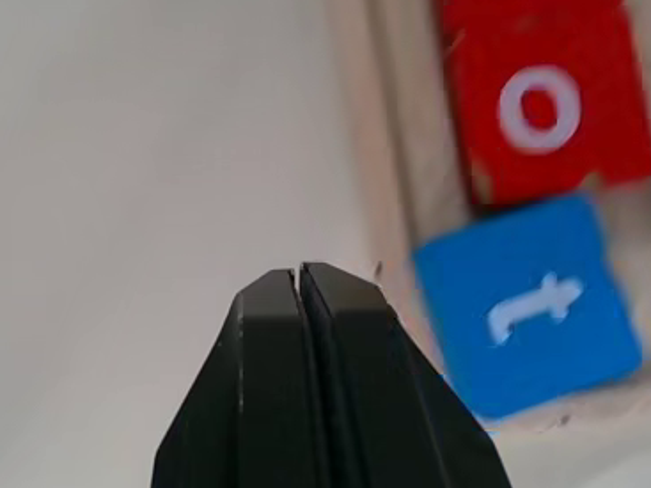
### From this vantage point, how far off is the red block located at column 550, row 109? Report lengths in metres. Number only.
0.120

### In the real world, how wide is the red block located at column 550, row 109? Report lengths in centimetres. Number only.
3.1

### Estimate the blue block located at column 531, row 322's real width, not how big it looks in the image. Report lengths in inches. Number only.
1.2

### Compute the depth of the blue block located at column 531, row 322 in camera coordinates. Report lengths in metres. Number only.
0.119

